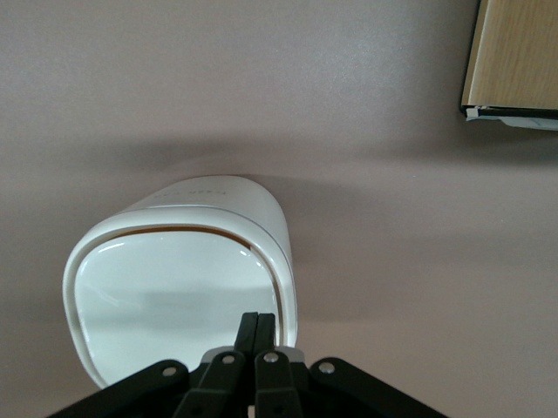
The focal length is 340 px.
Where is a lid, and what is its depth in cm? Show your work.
Position in the image: (161, 295)
Opposite edges: (77, 317), (272, 281)
Size in the image = sqrt((272 - 77)^2 + (317 - 281)^2) = 198 px
Real size: about 11.4 cm
Distance = focal length * real size / size in the image = 340 * 11.4 / 198 = 19.6 cm
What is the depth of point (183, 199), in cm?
20.0
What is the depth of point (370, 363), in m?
0.361
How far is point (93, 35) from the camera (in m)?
0.272
